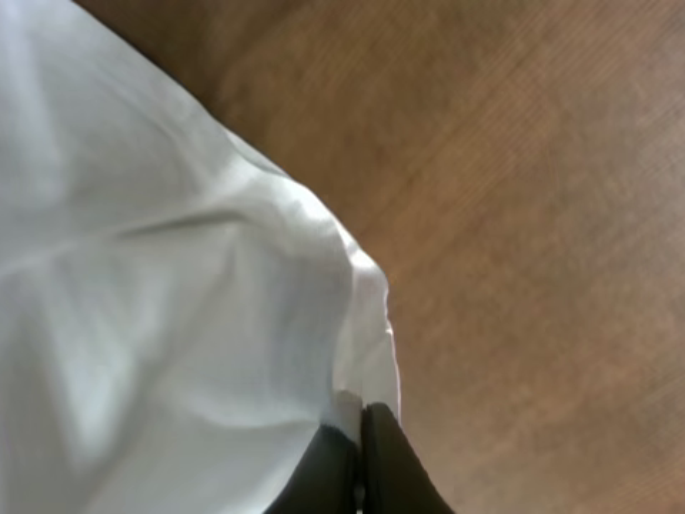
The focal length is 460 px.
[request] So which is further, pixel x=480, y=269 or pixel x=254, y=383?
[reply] pixel x=254, y=383
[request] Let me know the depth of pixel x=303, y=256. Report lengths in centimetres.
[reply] 19.6
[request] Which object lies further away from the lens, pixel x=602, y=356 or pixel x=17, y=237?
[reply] pixel x=17, y=237
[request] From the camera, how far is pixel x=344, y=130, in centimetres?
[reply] 17.9
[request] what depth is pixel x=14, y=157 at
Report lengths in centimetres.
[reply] 22.9
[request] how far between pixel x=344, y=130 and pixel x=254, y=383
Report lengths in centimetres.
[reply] 12.3
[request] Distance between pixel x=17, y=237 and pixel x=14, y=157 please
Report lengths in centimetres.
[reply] 4.2
